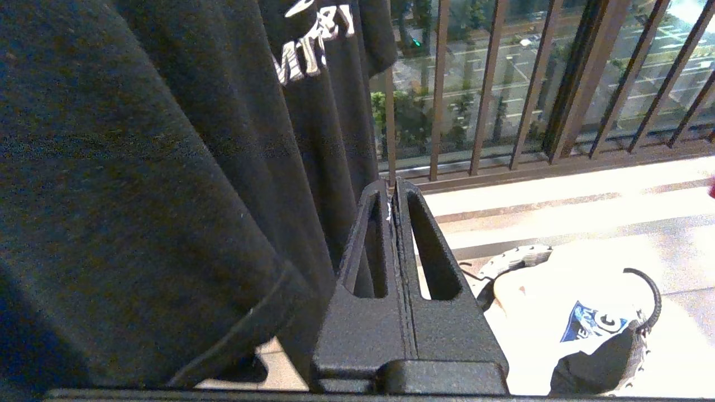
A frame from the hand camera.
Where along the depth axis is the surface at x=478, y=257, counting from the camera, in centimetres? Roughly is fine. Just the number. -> 125
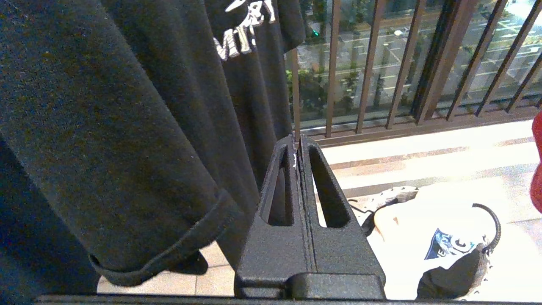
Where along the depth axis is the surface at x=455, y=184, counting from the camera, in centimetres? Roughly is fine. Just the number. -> 123
